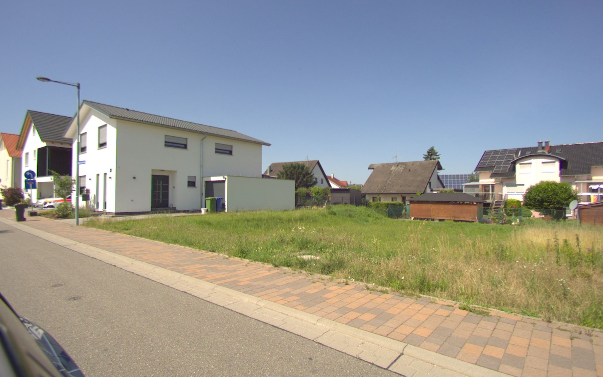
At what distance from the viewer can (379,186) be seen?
57.9m

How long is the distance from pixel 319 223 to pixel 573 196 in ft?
74.2

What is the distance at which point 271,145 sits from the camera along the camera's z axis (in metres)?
27.5

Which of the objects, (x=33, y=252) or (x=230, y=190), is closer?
(x=33, y=252)

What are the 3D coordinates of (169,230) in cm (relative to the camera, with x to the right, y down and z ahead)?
(-500, 165, 1234)

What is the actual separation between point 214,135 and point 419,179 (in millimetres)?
41470

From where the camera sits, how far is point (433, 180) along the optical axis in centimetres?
5479

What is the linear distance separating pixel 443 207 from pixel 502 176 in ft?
66.0

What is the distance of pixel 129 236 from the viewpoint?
11.0 metres

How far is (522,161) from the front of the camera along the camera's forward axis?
1706 inches

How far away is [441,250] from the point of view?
49.2ft

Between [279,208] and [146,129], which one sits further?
[279,208]

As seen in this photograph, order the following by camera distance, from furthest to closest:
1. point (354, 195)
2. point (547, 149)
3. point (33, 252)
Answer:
1. point (547, 149)
2. point (354, 195)
3. point (33, 252)

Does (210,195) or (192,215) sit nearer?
(192,215)

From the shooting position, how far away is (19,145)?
34908 millimetres

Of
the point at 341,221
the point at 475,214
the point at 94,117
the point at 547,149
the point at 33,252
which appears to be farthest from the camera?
the point at 547,149

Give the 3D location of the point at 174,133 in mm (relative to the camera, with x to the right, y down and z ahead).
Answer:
(-8376, -3606, 21480)

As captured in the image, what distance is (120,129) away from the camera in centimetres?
1883

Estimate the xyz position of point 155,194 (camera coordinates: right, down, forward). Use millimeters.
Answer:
(-9598, 491, 21310)

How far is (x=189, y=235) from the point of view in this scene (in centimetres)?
1147

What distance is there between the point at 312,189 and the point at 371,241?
117 feet

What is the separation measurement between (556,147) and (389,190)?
2439 centimetres

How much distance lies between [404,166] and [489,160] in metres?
14.1
